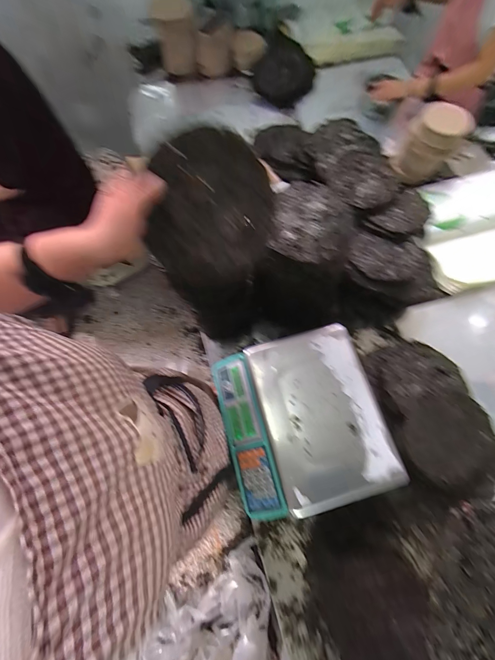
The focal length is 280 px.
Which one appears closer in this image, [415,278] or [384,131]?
[415,278]

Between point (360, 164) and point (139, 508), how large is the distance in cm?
96.0

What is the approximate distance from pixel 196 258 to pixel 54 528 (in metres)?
0.325

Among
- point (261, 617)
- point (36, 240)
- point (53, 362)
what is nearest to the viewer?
point (53, 362)

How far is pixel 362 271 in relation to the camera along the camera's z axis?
2.394 feet

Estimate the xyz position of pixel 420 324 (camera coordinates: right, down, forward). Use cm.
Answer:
(51.2, -1.7, 82.1)

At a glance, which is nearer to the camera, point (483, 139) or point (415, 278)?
point (415, 278)

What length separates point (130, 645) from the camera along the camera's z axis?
0.610 ft

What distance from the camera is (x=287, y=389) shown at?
22.71 inches

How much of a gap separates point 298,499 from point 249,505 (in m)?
0.109

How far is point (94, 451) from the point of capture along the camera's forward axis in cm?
20.7

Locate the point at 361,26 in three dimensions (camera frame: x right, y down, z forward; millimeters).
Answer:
(503, -1339, 1221)

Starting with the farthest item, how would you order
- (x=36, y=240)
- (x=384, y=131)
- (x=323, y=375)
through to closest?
(x=384, y=131), (x=323, y=375), (x=36, y=240)

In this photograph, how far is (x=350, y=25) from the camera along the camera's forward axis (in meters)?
1.226

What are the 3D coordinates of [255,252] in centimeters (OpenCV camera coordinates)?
(1.1, -10.9, 39.2)

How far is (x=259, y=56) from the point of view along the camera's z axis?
1072 mm

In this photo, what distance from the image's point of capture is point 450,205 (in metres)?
0.954

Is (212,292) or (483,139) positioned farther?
(483,139)

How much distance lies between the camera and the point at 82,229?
0.370m

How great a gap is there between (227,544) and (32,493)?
1.250 m

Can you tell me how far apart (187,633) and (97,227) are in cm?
135.9

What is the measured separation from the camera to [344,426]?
54.9cm

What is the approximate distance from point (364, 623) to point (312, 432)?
0.316 meters
